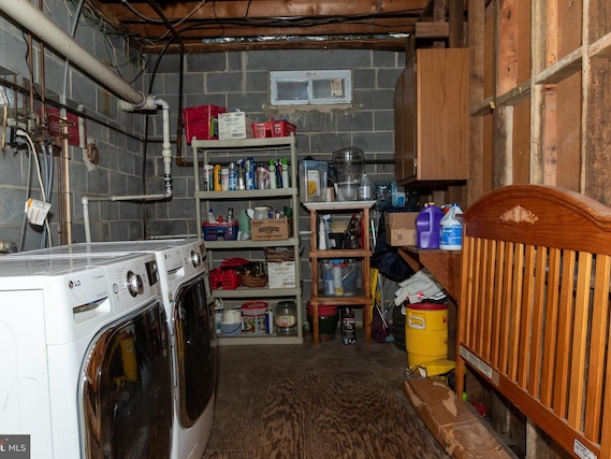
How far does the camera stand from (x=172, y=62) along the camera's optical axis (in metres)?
3.61

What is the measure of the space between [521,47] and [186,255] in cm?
164

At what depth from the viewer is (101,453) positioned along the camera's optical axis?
0.93 m

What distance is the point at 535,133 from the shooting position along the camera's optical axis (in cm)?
156

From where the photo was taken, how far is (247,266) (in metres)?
3.54

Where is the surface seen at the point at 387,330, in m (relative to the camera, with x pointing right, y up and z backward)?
(0.64, -0.79, -3.32)

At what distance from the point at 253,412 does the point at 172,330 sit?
1005 millimetres

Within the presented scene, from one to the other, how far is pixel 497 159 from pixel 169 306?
1513 millimetres

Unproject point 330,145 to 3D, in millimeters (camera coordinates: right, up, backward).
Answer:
(212, 722, -3652)

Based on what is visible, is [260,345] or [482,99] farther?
[260,345]

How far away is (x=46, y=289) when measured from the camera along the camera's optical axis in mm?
873

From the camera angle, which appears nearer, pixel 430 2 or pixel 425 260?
pixel 425 260

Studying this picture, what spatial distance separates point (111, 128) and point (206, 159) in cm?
81

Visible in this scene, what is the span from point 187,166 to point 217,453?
245 centimetres

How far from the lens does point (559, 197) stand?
1.12 metres

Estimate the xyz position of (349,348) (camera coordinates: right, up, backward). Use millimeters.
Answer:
(326, -886, -3147)

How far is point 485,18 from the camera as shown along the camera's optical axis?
84.6 inches

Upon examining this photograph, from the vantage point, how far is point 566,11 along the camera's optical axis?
1.45 meters

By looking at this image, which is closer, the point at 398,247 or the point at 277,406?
the point at 277,406

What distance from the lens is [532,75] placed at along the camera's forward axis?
1.57 metres

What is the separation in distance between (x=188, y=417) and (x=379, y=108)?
9.63ft

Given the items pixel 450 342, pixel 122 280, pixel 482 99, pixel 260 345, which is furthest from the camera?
pixel 260 345

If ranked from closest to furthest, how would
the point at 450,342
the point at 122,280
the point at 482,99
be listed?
the point at 122,280
the point at 482,99
the point at 450,342
